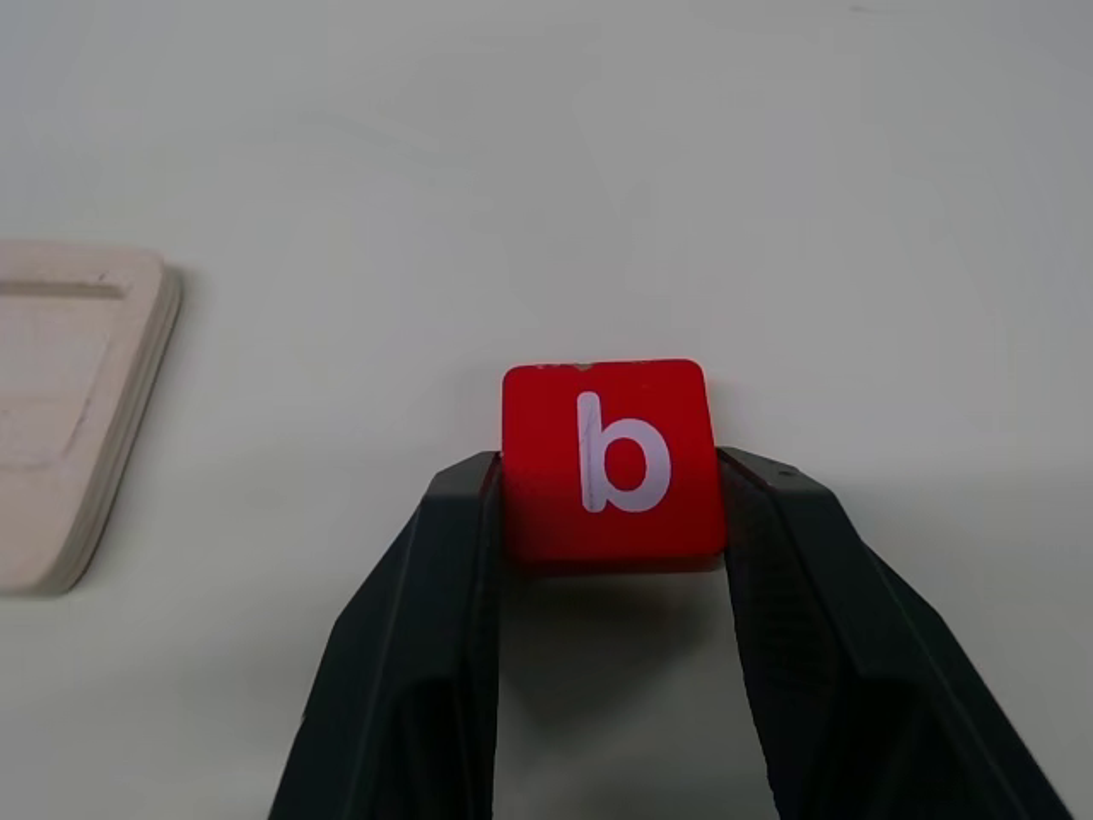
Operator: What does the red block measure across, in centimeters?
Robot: 3.0 cm
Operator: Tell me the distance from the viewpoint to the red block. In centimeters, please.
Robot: 9.4 cm
